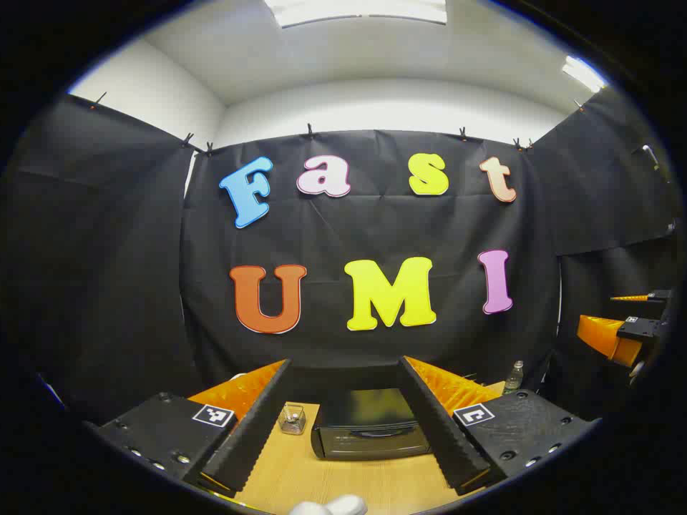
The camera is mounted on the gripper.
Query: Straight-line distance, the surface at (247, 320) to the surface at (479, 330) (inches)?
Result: 33.9
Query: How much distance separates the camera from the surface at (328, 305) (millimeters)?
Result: 758
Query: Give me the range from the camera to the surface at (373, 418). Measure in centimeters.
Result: 36.7
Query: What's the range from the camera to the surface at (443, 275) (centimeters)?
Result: 76.2
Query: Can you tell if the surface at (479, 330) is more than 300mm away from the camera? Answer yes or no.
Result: Yes.
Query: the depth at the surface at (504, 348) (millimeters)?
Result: 691
